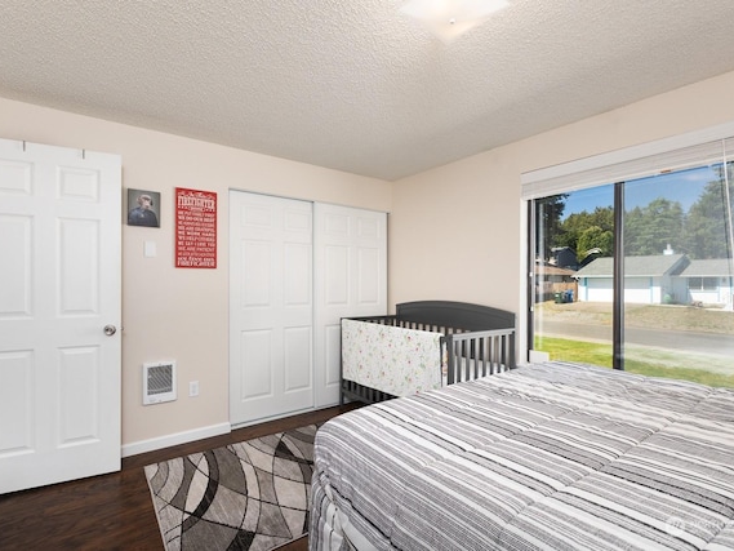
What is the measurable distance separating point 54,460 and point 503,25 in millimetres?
3297

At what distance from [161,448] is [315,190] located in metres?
2.43

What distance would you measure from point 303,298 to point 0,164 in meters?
2.24

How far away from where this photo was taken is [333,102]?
227 centimetres

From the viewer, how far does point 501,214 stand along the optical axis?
3.01m

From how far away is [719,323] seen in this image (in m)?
2.14

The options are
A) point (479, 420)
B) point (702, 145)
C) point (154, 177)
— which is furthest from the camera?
point (154, 177)

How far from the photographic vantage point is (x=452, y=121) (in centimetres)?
256

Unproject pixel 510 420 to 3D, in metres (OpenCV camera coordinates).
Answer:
(0.51, 0.52, 1.36)

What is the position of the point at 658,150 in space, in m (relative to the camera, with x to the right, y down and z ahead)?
(1.67, -0.72, 2.22)

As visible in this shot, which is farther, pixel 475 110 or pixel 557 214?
pixel 557 214

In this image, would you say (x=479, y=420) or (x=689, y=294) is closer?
(x=479, y=420)

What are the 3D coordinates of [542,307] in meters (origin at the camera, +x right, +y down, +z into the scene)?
(1.33, 0.24, 2.90)

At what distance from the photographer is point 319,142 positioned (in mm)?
2914

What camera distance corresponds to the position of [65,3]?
1.43m

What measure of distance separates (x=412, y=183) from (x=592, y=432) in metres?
2.97

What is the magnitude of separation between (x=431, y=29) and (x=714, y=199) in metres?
1.84

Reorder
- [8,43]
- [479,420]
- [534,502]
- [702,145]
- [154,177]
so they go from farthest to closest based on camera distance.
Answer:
[154,177], [702,145], [8,43], [479,420], [534,502]

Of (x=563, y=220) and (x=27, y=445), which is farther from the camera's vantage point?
(x=563, y=220)

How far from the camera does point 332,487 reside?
4.27ft

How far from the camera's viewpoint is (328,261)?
3.63 metres

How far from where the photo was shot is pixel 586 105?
2.33 metres

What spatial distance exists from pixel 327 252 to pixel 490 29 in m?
2.35
